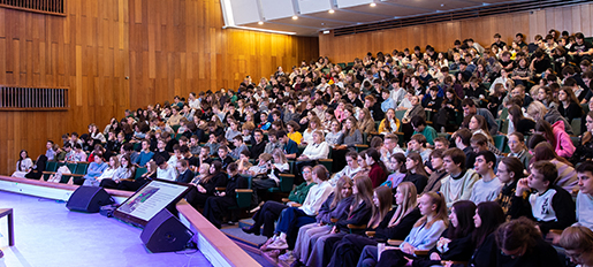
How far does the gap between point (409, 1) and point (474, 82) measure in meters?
5.04

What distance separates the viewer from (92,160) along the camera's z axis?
970 cm

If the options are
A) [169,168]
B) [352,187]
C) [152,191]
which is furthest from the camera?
[169,168]

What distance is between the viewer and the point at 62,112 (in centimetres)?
1176

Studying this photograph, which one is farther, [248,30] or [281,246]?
[248,30]

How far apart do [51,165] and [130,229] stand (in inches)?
190

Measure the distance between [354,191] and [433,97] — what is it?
166 inches

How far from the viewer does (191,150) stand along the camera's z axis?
28.2 feet

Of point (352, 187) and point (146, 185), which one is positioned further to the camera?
point (146, 185)

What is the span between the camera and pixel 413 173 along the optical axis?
4.96 m

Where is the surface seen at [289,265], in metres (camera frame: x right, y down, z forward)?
(-0.06, 1.07, 4.64)

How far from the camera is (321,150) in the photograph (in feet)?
23.1

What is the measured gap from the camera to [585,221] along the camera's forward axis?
3521 mm

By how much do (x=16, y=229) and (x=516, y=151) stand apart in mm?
4940

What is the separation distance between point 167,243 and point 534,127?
3.49 metres

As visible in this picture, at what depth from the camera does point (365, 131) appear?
762cm

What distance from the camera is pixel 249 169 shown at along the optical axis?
6.78 m

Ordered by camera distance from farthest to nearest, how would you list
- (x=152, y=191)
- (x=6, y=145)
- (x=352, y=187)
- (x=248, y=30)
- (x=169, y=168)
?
(x=248, y=30), (x=6, y=145), (x=169, y=168), (x=152, y=191), (x=352, y=187)

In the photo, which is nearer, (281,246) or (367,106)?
(281,246)

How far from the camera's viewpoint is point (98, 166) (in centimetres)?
875

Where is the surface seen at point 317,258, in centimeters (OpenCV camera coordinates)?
(14, 92, 423)

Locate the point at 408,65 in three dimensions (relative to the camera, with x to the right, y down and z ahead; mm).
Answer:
(2388, -1490, 12480)

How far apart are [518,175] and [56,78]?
1028 cm
